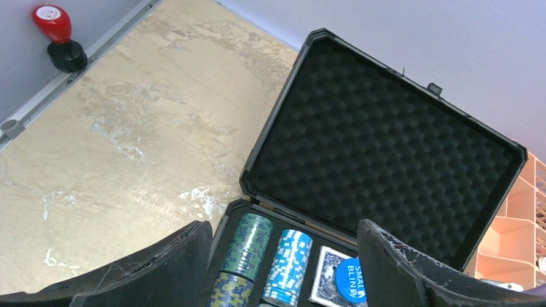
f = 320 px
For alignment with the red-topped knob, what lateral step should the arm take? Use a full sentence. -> Lining my fingers up with the red-topped knob takes a sideways move of 0.284 m to the left.
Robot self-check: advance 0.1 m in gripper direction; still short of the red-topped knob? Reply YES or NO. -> YES
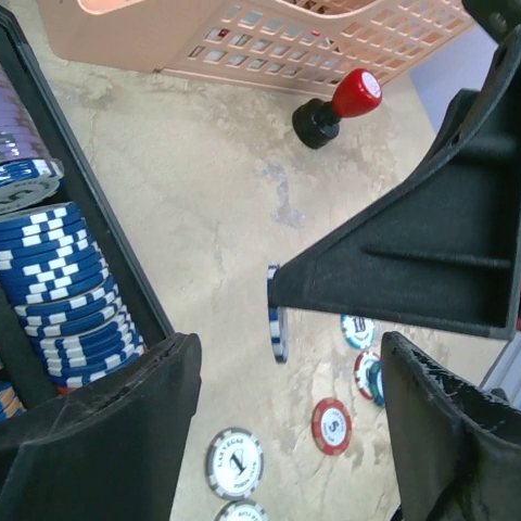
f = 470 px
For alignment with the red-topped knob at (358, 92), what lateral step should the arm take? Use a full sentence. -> Lining my fingers up with the red-topped knob at (358, 92) takes a sideways move of 0.044 m to the right.
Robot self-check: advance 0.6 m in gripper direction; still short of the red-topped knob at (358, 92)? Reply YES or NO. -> NO
